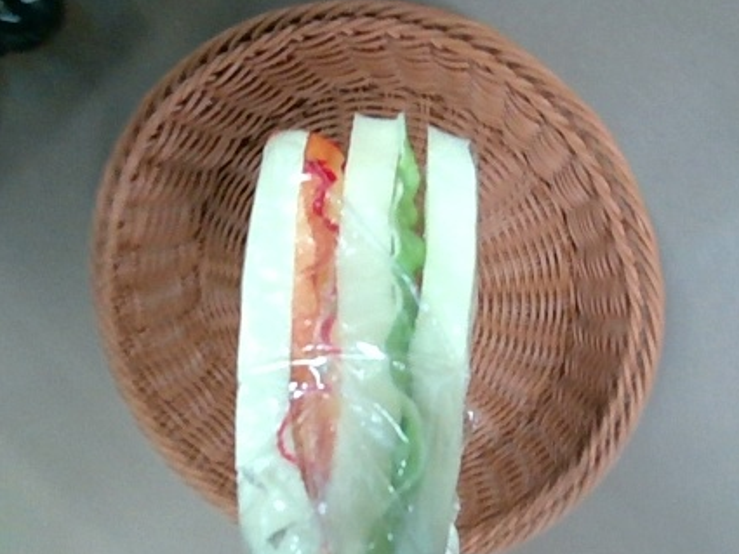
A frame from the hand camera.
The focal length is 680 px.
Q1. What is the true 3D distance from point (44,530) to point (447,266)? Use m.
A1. It comes to 0.492 m.

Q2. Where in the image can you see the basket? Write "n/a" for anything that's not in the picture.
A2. (567,311)

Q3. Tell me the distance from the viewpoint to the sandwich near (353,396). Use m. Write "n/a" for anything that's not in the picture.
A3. Looks like 0.108 m.

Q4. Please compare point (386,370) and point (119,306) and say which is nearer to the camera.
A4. Point (386,370), it seems.

